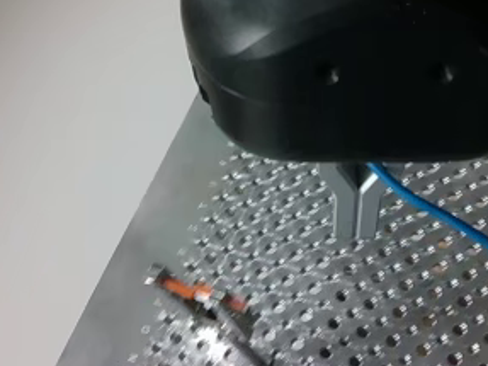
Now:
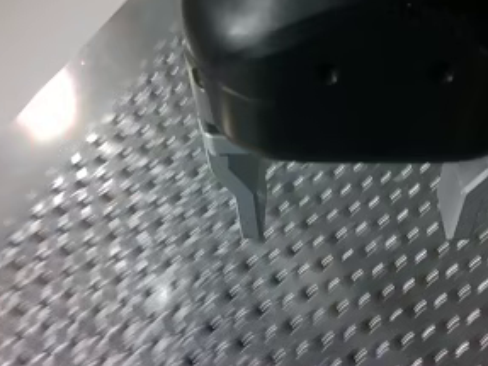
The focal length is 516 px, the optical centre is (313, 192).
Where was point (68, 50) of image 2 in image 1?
[81, 289]
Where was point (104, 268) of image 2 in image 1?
out of view
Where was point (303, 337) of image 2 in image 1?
out of view
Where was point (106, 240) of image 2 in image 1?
out of view
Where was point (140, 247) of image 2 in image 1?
out of view
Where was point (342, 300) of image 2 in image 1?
out of view
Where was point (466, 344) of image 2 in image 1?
out of view
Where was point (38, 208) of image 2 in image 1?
out of view
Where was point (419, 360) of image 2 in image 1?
out of view
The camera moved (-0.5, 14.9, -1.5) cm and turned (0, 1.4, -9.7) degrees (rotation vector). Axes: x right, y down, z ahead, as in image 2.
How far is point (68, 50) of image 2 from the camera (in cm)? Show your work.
In image 1: (81, 289)
Lens distortion: small
Without the rotation = (81, 289) rotated by (0, -1.4, 9.7) degrees = (52, 248)
Disparity in y = 248 − 50 = 198 px
Pixels from centre = 248 − 192 = 56 px
Depth = (focal length × move down − pixels from centre × move ahead) ÷ disparity = (516 × 14.9 − 56 × (-1.5)) ÷ 198 = (7688.4 − (-84)) ÷ 198 = 7772.4 ÷ 198 = 39.3 cm
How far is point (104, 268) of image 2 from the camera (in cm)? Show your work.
In image 1: out of view, so can't triangulate
Depth ≈ 30.3 cm
